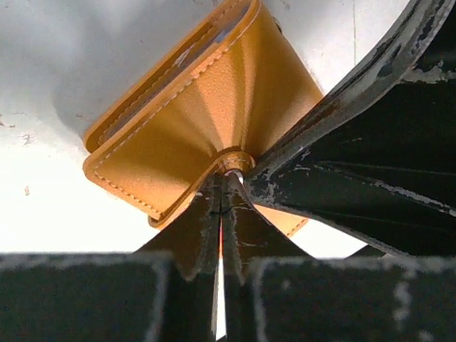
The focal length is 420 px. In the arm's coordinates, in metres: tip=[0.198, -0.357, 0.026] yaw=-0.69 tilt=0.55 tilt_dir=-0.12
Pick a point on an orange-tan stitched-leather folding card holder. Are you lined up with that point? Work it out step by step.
Orange-tan stitched-leather folding card holder: pixel (225, 94)
Where the gripper would land: (199, 156)
Error right in the picture ≈ 0.003 m
Error up in the picture ≈ 0.034 m
Picture right, in the arm's axes = (cos(yaw), sin(yaw)) = (cos(-0.69), sin(-0.69)) = (0.771, -0.637)
Picture up, in the arm's axes = (-sin(yaw), cos(yaw)) = (0.637, 0.771)
Move = error right × picture right + error up × picture up = 0.003 × (0.771, -0.637) + 0.034 × (0.637, 0.771) = (0.024, 0.024) m
Target = tip + move = (0.198, -0.357) + (0.024, 0.024) = (0.222, -0.333) m
Distance to move = √(0.024² + 0.024²) = 0.034 m
Lined up (within 0.02 m)? 0.034 ≥ 0.02, so no
